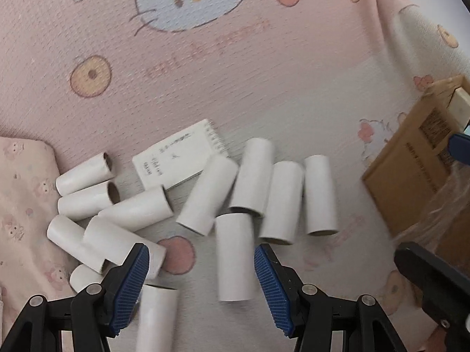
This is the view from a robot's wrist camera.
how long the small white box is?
0.14 meters.

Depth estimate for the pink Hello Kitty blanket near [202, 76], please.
0.30 meters.

